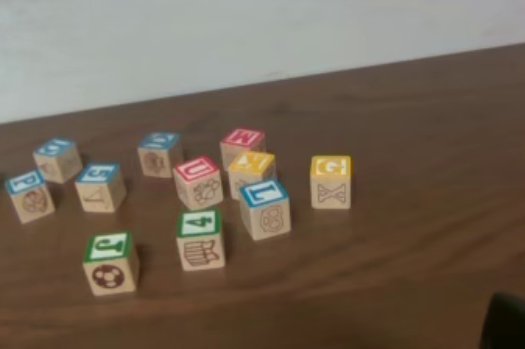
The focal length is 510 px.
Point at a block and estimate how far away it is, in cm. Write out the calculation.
Pixel: (111, 265)
Opposite edges: (107, 236), (114, 293)
Size in the image = √((114 − 107)² + (293 − 236)²) = 57 px
Actual size ≈ 3.9 cm
Distance from the camera = focal length × actual size ÷ size in the image = 510 × 3.9 ÷ 57 = 34.9 cm
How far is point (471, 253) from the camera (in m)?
0.34
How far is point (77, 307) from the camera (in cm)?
33.9
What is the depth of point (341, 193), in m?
0.39
